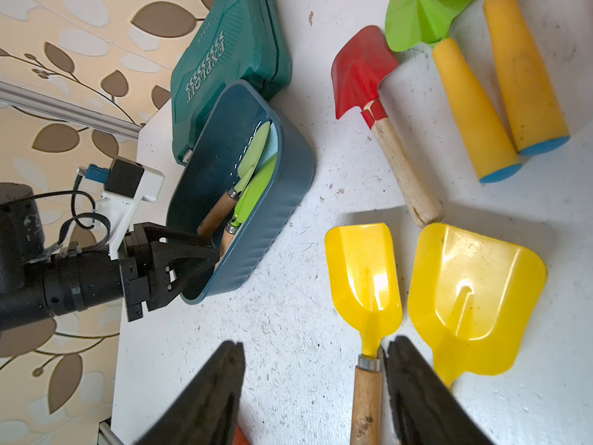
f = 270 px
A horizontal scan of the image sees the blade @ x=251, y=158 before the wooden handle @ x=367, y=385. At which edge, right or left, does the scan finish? right
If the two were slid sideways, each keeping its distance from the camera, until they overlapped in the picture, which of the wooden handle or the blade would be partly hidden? the blade
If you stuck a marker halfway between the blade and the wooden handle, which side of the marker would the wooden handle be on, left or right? right
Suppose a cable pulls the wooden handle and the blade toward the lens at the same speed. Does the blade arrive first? no
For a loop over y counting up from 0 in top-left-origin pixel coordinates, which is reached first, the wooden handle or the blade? the blade
